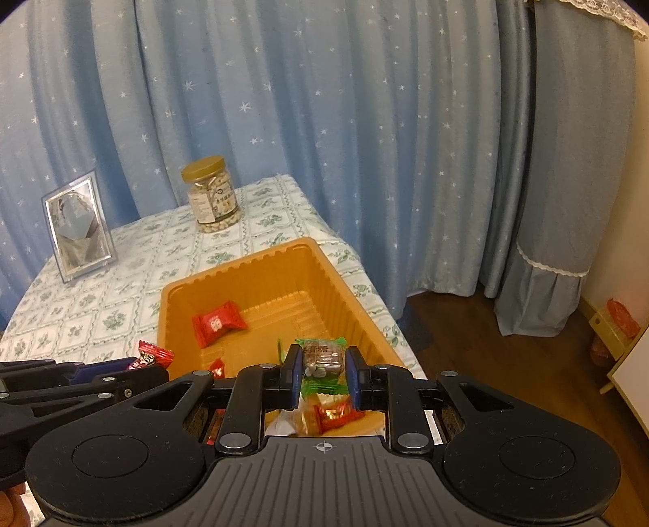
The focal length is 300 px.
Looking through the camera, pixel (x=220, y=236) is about 57.6cm away.
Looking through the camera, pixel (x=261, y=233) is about 55.9cm away.
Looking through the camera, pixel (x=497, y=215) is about 111.1cm away.
